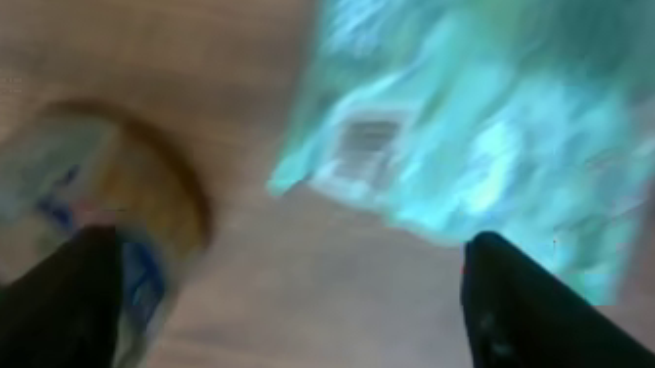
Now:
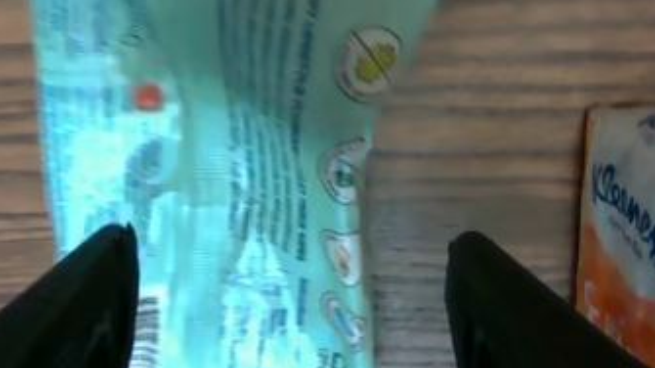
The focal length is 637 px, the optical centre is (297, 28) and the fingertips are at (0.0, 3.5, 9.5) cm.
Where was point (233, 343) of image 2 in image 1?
[473, 180]
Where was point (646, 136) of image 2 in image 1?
out of view
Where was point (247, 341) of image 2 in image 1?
[486, 184]
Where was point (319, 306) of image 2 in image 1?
[584, 166]
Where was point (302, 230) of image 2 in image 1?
[601, 81]
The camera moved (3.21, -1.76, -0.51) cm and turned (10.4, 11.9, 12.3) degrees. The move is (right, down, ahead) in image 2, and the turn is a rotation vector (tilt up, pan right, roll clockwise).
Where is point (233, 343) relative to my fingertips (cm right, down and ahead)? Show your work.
In image 1: (473, 180)
Lens distortion: small
Corrected for the turn = (473, 180) rotated by (-10.4, -11.9, -12.3) degrees = (384, 271)
Shift in x = 384 - 233 = 151 px
Pixels from centre = 384 - 297 = 87 px
Depth = (focal length * move right - pixels from centre * move ahead) / shift = (637 * 3.21 - 87 * (-0.51)) / 151 = (2044.77 - (-44.37)) / 151 = 2089.14 / 151 = 13.8 cm
Right of the camera = (x - centre x) * depth / focal length = (233 - 297) * 13.8 / 637 = -1.4 cm
Down from the camera = (y - centre y) * depth / focal length = (343 - 28) * 13.8 / 637 = 6.8 cm
From the fingertips = (right, down, depth) - fingertips = (-1.4, 6.8, 13.8) - (0.0, 3.5, 9.5) = (-1.4, 3.3, 4.3) cm
Between the fingers? no
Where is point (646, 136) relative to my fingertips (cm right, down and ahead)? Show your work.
In image 1: out of view, so can't triangulate
Estimated depth ~ 12.1 cm
Right of the camera = (x - centre x) * depth / focal length = (646 - 297) * 12.1 / 637 = 6.6 cm
Down from the camera = (y - centre y) * depth / focal length = (136 - 28) * 12.1 / 637 = 2.1 cm
From the fingertips = (right, down, depth) - fingertips = (6.6, 2.1, 12.1) - (0.0, 3.5, 9.5) = (6.6, -1.4, 2.6) cm
Between the fingers? no
